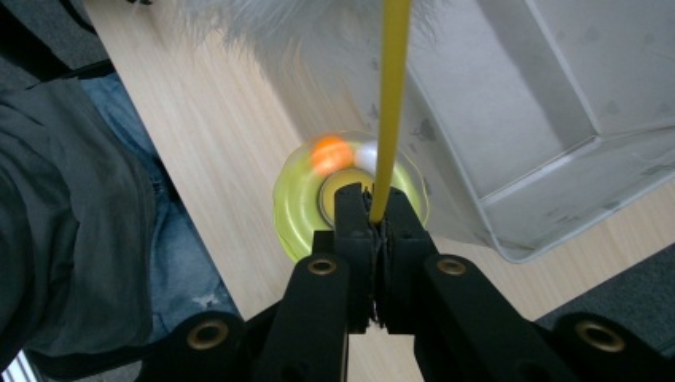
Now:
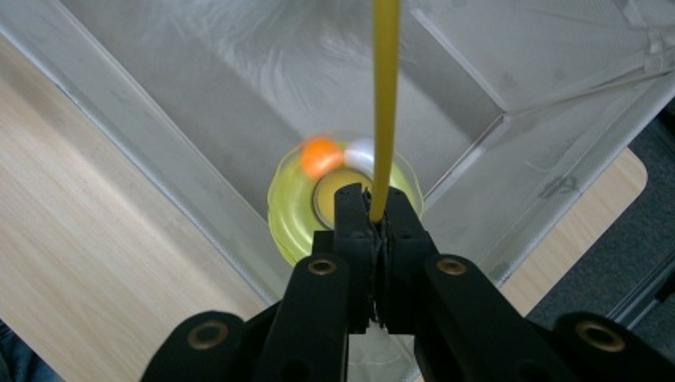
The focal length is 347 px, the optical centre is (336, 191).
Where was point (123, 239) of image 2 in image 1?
[275, 142]
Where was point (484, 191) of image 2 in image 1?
[580, 177]
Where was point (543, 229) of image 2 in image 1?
[648, 186]
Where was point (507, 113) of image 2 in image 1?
[599, 135]
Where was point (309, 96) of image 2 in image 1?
[448, 77]
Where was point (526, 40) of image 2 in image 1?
[643, 76]
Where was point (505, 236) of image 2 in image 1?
[611, 192]
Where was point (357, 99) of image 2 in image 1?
[484, 90]
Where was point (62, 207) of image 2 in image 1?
[237, 105]
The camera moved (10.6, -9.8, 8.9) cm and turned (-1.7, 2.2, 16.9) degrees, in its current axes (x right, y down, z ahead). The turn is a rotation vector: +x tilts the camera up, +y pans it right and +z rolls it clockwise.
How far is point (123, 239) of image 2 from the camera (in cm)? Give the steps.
In image 1: (275, 142)
Lens distortion: small
Without the rotation = (275, 142) rotated by (1.7, -2.2, -16.9) degrees = (248, 153)
Parallax in x = 248 - 123 = 125 px
Pixels from centre = 248 - 336 = -88 px
Depth = (focal length * move right - pixels from centre * move ahead) / parallax = (347 * 10.6 - (-88) * 8.9) / 125 = (3678.2 - (-783.2)) / 125 = 4461.4 / 125 = 35.7 cm
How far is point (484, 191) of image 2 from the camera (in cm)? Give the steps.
In image 1: (580, 177)
Lens distortion: small
Without the rotation = (580, 177) rotated by (1.7, -2.2, -16.9) degrees = (546, 100)
Parallax in y = 100 - 191 = -91 px
Pixels from centre = 100 - 191 = -91 px
Depth = (focal length * move down - pixels from centre * move ahead) / parallax = (347 * (-9.8) - (-91) * 8.9) / (-91) = (-3400.6 - (-809.9)) / (-91) = -2590.7 / (-91) = 28.5 cm
